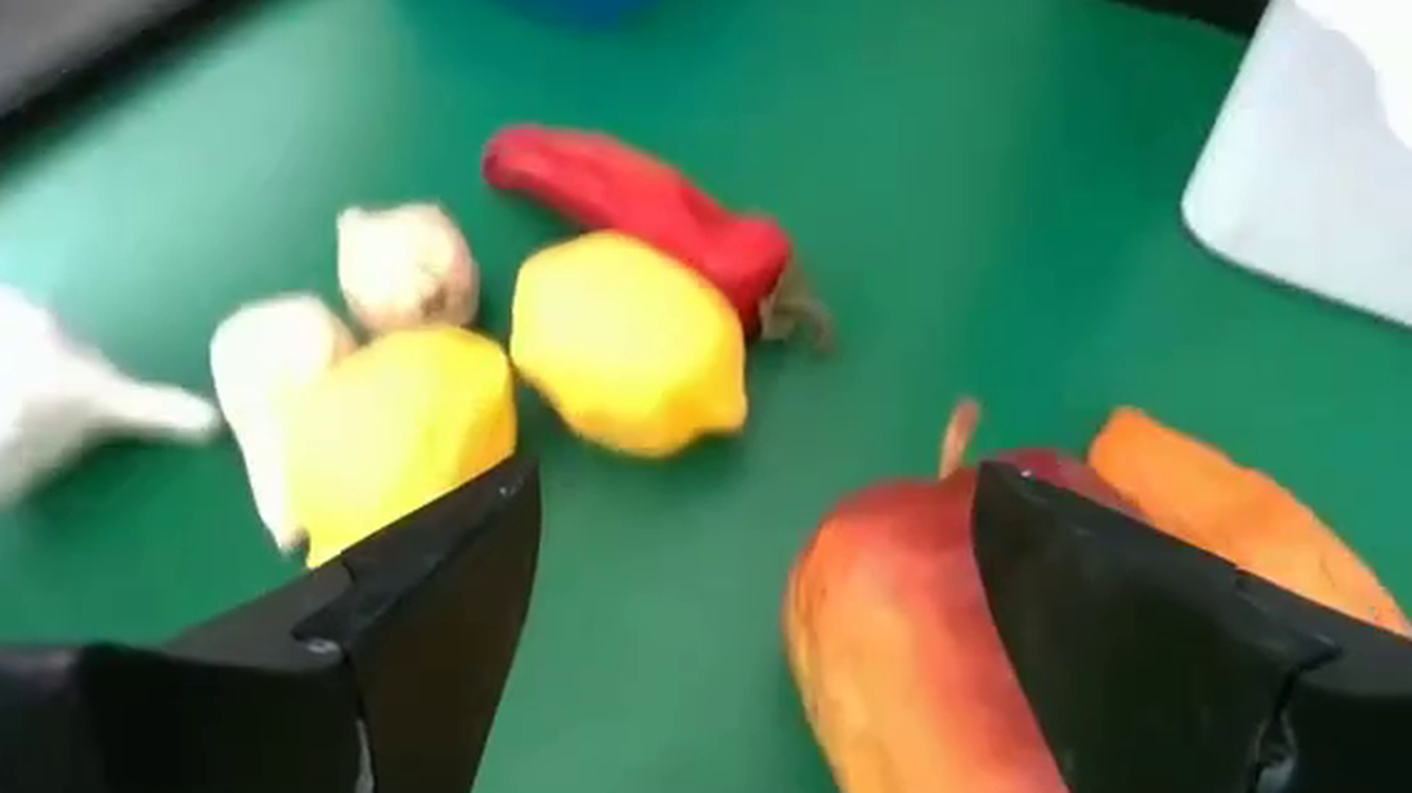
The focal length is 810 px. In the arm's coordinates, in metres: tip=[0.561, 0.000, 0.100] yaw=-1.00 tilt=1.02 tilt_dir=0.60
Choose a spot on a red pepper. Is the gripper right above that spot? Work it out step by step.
Red pepper: at (635, 197)
Going straight down, the gripper lands at: (728, 716)
Offset right in the image ≈ -0.024 m
Offset up in the image ≈ 0.141 m
Image right, in the arm's axes = (cos(yaw), sin(yaw)) = (cos(-1.00), sin(-1.00)) = (0.540, -0.841)
Image up, in the arm's axes = (-sin(yaw), cos(yaw)) = (0.841, 0.540)
Move = offset right * image right + offset up * image up = -0.024 * (0.540, -0.841) + 0.141 * (0.841, 0.540) = (0.106, 0.096) m
New position = tip + move = (0.561, 0.000) + (0.106, 0.096) = (0.667, 0.096) m
Length of the move = sqrt(0.106^2 + 0.096^2) = 0.143 m
Lined up (within 0.02 m)? 0.143 >= 0.02, so no
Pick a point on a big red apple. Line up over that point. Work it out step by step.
Big red apple: at (908, 645)
Going straight down, the gripper lands at: (728, 716)
Offset right in the image ≈ 0.028 m
Offset up in the image ≈ -0.008 m (measured parallel to the ground, though from here the point appears above the landing spot)
Image right, in the arm's axes = (cos(yaw), sin(yaw)) = (cos(-1.00), sin(-1.00)) = (0.540, -0.841)
Image up, in the arm's axes = (-sin(yaw), cos(yaw)) = (0.841, 0.540)
Move = offset right * image right + offset up * image up = 0.028 * (0.540, -0.841) + (-0.008) * (0.841, 0.540) = (0.008, -0.028) m
New position = tip + move = (0.561, 0.000) + (0.008, -0.028) = (0.569, -0.028) m
Length of the move = sqrt(0.008^2 + (-0.028)^2) = 0.029 m
Lined up before moving (within 0.02 m)? 0.029 >= 0.02, so no
